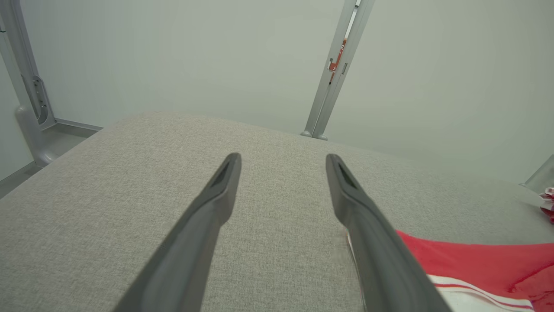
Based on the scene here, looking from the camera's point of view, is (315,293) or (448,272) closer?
(315,293)

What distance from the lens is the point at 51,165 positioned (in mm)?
277

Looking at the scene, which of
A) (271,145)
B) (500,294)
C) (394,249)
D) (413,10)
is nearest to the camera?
(394,249)

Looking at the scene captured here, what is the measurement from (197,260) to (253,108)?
72.7 centimetres

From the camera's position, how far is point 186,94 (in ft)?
2.437

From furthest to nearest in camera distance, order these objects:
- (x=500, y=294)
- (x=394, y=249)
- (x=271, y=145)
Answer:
(x=271, y=145), (x=500, y=294), (x=394, y=249)

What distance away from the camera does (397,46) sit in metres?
0.637

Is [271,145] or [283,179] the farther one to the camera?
[271,145]

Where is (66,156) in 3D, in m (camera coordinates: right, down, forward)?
(-0.308, 0.010, 0.296)

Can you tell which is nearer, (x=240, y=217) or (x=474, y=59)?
(x=240, y=217)

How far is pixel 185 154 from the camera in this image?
0.327m

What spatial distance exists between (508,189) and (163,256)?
2.405ft

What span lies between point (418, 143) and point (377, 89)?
11.42 inches

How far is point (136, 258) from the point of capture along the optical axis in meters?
0.191

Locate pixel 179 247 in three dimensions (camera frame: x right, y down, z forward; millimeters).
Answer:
(-29, 29, 62)

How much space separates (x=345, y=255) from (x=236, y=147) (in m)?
0.235

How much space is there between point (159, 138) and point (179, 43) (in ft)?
1.492

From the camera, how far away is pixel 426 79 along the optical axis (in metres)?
0.682

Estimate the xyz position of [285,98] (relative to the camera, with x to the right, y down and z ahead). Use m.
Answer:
(0.029, -0.181, 0.740)

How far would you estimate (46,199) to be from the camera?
224mm

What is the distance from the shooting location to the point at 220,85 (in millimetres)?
723

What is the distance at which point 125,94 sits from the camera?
0.747 m

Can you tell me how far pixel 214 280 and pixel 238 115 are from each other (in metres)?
0.644
